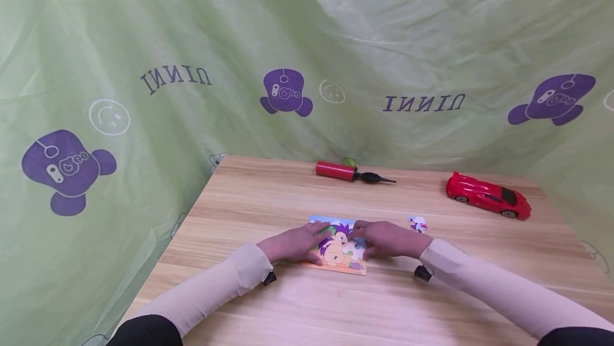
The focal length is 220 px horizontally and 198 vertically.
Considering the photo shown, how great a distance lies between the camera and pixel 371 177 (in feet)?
2.246

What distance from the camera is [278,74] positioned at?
0.521m

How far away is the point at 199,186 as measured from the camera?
74.3cm

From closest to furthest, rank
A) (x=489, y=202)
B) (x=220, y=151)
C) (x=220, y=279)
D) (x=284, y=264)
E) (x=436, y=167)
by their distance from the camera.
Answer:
(x=220, y=279) → (x=284, y=264) → (x=489, y=202) → (x=436, y=167) → (x=220, y=151)

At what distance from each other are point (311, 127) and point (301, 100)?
9.7cm

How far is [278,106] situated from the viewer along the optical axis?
0.581 m

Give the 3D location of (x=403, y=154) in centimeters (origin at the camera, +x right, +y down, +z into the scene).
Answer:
(28.3, -6.2, 65.9)

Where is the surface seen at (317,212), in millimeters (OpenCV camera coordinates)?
(27, 119, 622)

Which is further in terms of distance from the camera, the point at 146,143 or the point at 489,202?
the point at 489,202

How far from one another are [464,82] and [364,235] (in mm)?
418

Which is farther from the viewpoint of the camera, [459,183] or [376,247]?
[459,183]

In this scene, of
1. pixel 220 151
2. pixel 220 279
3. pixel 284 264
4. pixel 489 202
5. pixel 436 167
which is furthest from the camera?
pixel 220 151

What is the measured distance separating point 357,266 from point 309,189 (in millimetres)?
270

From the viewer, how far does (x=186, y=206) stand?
67.4cm

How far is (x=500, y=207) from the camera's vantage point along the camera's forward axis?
576 millimetres

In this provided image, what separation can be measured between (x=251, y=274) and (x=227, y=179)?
0.393 meters

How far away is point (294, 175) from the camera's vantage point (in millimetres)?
729

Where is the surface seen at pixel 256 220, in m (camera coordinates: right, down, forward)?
(-0.140, 0.144, 0.609)

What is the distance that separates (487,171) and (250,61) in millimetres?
717

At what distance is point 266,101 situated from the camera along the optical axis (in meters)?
0.572

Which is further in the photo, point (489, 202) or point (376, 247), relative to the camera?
point (489, 202)

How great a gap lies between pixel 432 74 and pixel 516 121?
0.289 metres

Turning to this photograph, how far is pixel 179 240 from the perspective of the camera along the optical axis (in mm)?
569
